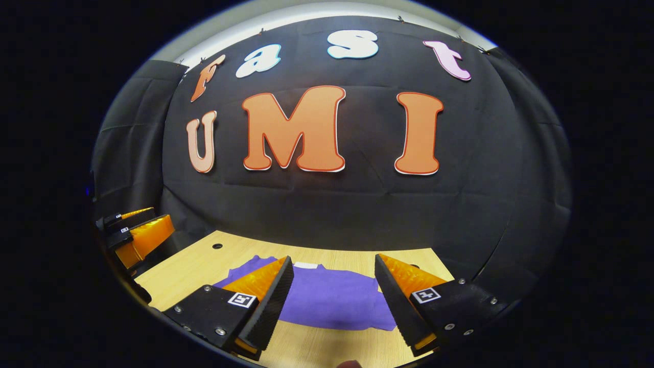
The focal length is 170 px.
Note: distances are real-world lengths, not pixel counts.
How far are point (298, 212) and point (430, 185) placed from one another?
47.4 cm

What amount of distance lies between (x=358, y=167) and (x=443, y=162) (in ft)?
0.947

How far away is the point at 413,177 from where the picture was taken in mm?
470

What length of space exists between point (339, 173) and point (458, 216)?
52.4 cm

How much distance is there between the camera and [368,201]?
52.5cm

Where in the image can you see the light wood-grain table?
[194,266]

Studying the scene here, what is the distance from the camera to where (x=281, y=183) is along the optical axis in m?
0.527

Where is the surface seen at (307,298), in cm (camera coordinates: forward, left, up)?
(36.1, 5.6, -34.5)

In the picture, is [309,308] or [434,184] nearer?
[309,308]

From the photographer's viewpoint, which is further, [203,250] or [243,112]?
[203,250]

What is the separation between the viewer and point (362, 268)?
52.1 cm

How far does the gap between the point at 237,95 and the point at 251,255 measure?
70.4 centimetres

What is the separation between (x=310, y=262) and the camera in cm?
55.5

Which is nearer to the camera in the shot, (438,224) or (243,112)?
(243,112)

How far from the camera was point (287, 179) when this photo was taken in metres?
0.518

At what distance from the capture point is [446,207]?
49.8 cm

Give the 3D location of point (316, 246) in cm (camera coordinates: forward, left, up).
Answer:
(64.9, 4.5, -27.0)

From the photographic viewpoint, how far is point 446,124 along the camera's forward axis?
37.9 centimetres
